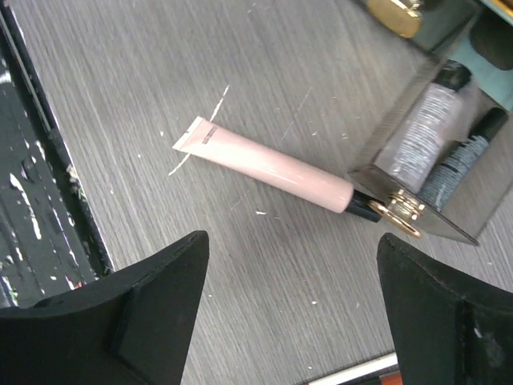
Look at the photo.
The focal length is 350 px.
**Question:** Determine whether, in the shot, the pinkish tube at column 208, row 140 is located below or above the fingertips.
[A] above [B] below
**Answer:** [A]

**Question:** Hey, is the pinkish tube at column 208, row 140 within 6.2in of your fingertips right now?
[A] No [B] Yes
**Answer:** [B]

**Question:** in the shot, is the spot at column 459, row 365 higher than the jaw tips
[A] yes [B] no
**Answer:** [B]

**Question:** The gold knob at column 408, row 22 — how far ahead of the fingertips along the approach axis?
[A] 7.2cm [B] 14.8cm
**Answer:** [B]

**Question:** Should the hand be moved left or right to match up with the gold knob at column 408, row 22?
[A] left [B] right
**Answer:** [B]

